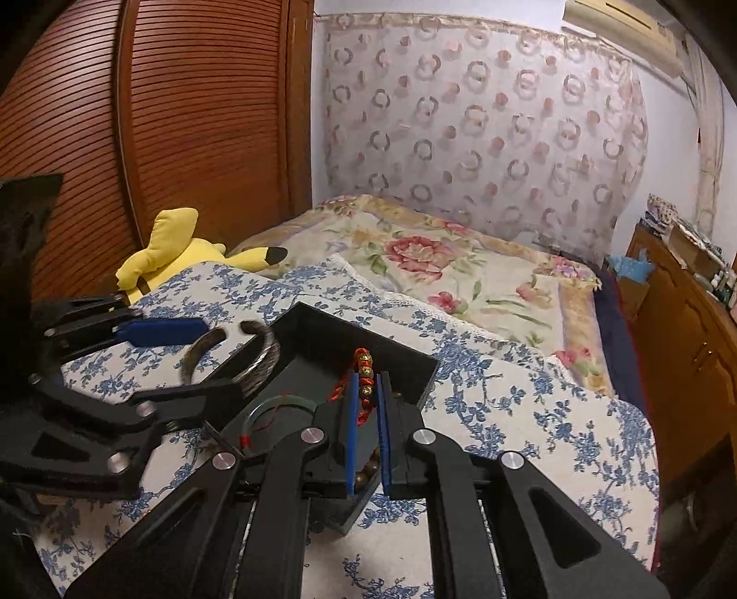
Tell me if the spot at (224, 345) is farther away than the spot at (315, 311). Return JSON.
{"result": true}
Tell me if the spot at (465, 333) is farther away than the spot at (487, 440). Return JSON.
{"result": true}
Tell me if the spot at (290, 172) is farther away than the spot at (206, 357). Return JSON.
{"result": true}
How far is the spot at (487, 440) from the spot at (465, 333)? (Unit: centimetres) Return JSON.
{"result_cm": 50.5}
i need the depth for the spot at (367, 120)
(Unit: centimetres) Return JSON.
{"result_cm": 170.4}
